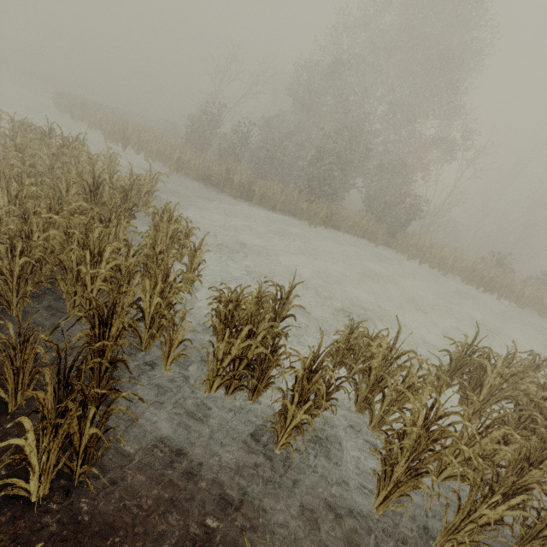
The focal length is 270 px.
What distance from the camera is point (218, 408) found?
14.0 ft

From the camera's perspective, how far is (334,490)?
378cm

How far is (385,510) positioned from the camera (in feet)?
12.4

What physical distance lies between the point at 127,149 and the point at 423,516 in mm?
25791

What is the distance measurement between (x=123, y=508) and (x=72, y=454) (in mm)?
863

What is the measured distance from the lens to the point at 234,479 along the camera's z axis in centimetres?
347

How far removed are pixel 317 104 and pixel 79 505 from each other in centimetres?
2581

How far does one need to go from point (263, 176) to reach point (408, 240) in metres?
13.1

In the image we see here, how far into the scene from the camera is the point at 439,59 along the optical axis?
17.2 m

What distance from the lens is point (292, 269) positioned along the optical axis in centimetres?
1080

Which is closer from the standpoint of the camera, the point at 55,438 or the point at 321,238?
the point at 55,438

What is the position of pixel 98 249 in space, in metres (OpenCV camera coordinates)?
(-2.74, -0.37, 4.28)

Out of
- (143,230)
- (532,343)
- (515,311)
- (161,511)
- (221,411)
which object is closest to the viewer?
(161,511)

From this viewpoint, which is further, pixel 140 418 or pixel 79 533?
pixel 140 418

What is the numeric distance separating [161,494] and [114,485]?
51 cm

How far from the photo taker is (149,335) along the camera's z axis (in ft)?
15.1

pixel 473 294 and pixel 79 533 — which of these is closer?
pixel 79 533

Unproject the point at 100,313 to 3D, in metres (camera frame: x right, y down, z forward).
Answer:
(-1.83, 0.42, 2.89)

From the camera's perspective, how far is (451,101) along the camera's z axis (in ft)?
65.8

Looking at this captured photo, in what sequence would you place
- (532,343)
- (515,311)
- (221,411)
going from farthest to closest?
1. (515,311)
2. (532,343)
3. (221,411)

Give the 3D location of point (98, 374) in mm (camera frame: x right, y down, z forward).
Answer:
(-2107, 1221, 3297)

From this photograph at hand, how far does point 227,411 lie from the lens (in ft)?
14.1
